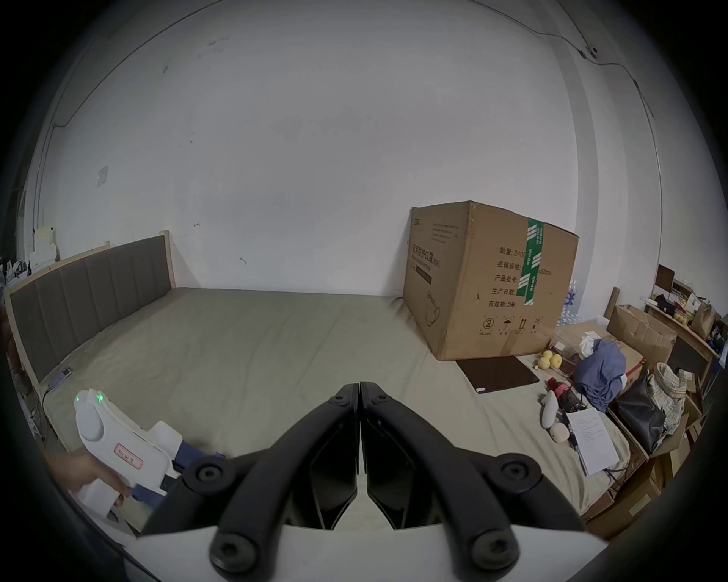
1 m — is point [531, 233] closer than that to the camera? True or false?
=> True.
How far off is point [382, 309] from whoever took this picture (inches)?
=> 40.0 in.
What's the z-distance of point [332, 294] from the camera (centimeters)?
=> 116.9 cm.
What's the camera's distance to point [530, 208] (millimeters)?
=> 1076 mm.
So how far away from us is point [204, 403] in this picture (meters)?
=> 0.378 m.
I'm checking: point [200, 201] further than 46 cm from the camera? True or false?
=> True.
